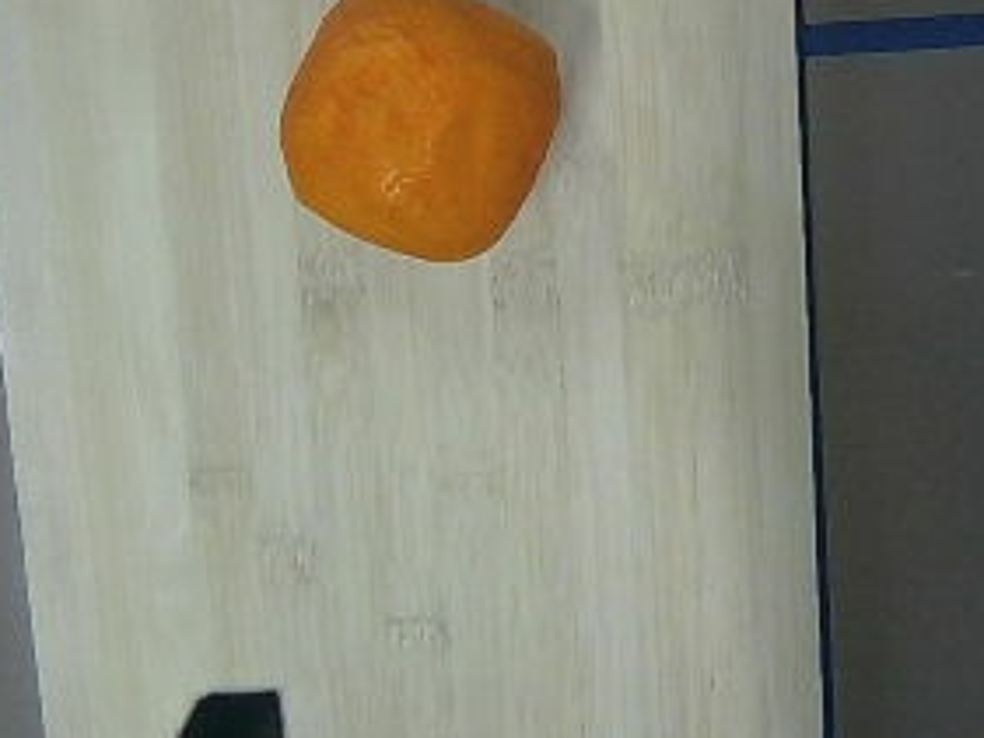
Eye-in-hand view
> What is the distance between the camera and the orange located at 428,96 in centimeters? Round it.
41 cm.
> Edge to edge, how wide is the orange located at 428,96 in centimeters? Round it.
7 cm.
